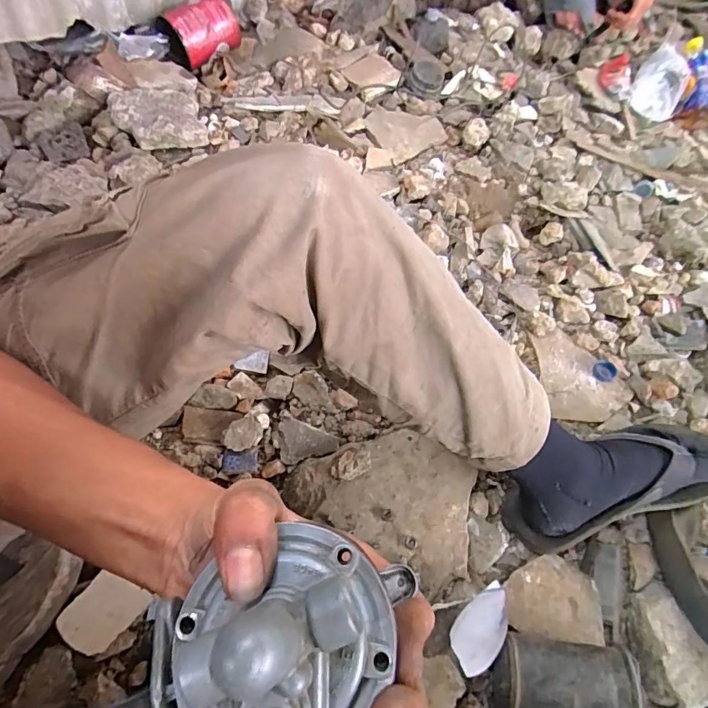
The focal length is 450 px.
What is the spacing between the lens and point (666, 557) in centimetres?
48.8

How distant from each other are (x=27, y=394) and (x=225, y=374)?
1.089ft

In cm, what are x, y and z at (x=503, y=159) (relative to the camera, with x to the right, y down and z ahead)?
(26.6, -34.7, 79.4)

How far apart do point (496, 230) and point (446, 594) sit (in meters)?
0.53

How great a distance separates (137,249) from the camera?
26.3cm

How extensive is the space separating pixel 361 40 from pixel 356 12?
0.07m

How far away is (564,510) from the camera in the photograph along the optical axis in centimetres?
47.4

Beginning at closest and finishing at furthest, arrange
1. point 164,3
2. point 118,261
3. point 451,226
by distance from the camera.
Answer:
point 118,261, point 451,226, point 164,3

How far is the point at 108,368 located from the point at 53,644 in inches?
12.79

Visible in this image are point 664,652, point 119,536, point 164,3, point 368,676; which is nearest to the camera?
point 368,676

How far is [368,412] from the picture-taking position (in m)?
0.58

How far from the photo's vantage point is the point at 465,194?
0.77m

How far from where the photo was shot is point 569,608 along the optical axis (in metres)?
0.48

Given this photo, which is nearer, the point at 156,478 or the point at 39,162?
the point at 156,478

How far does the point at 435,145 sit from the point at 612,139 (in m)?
0.35

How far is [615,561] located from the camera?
0.51 meters

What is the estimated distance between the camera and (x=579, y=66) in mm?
903

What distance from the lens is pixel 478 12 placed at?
2.982 ft

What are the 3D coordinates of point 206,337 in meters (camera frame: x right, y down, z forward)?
(-0.090, -0.010, 0.275)

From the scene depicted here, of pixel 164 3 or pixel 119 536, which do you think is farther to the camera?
pixel 164 3

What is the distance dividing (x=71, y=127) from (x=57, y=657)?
0.76 meters

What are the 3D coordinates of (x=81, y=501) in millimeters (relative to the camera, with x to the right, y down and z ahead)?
(-142, 77, 233)

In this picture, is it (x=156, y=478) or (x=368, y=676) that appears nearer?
(x=368, y=676)
